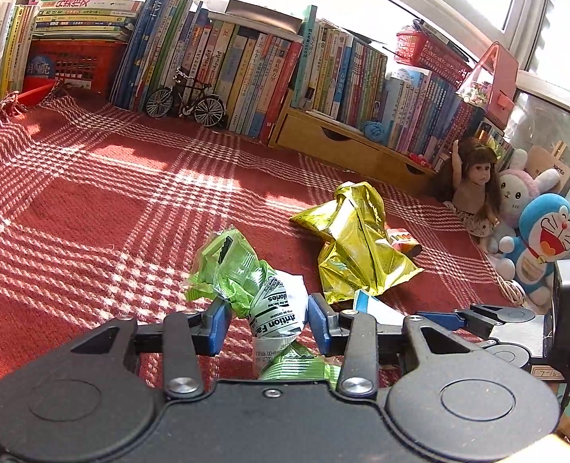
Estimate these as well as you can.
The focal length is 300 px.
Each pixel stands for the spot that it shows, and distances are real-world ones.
- distance from pixel (210, 18) to pixel (272, 330): 609 mm
- pixel (210, 18) depth estimate: 476 mm
- closer one (pixel (272, 330), pixel (464, 162)): Pixel (272, 330)
- farthest of pixel (499, 107) and pixel (77, 8): Pixel (499, 107)
- pixel (464, 162) to pixel (514, 216) dist: 201 mm
- depth to pixel (514, 216): 602 mm
- pixel (307, 177) distance from viewpoint: 529 mm
